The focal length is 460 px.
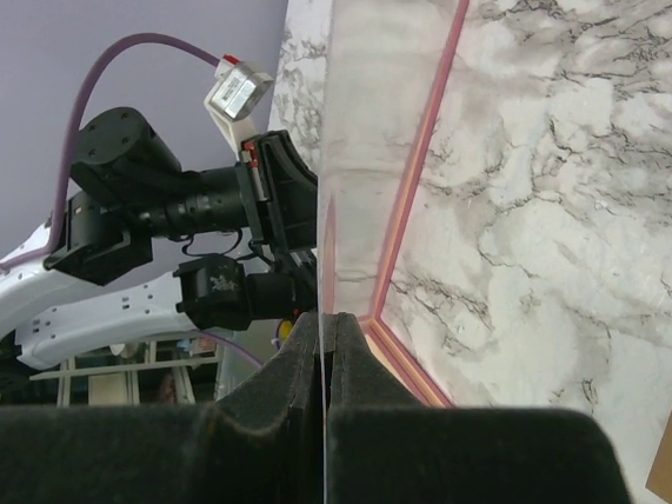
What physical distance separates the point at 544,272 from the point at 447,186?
109 mm

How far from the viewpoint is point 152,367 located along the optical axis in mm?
2577

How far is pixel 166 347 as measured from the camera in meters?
2.671

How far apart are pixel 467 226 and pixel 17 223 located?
2.319ft

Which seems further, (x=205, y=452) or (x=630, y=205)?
(x=630, y=205)

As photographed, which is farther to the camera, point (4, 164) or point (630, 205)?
point (4, 164)

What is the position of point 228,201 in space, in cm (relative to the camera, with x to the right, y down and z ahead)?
(-9.2, -4.3, 40.1)

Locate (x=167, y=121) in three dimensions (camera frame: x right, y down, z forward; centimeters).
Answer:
(-26.6, -20.5, 74.0)

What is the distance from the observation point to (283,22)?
727 mm

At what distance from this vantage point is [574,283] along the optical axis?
259 millimetres

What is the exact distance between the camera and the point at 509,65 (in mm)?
302

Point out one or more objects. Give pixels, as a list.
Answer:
- clear pane [371,117]

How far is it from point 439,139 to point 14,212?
67.2 cm

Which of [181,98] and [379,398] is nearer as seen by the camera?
[379,398]

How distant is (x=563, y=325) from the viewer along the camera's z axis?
0.266 m

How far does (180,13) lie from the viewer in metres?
0.672

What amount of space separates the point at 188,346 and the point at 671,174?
2.741m

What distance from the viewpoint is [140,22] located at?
660 mm
